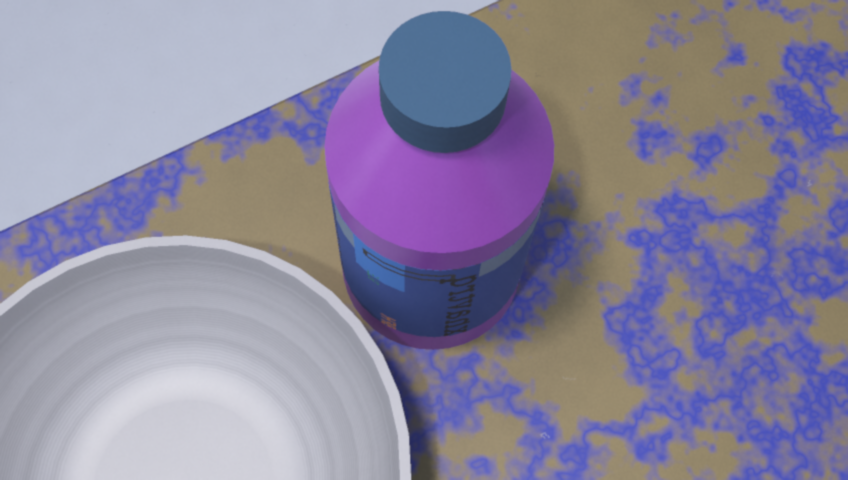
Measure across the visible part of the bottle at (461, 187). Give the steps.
Real size ≈ 5.8 cm
Opposite edges: (325, 146), (540, 211)
Apparent size = √((540 - 325)² + (211 - 146)²) = 225 px
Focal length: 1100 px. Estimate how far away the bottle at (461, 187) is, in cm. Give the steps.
Distance from the camera = focal length × real size / apparent size = 1100 × 5.8 / 225 = 28.4 cm
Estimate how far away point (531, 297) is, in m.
0.366
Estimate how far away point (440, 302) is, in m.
0.312
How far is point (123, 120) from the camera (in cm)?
130.9
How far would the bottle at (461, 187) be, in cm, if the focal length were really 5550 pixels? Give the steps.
Distance from the camera = focal length × real size / apparent size = 5550 × 5.8 / 225 = 143.1 cm
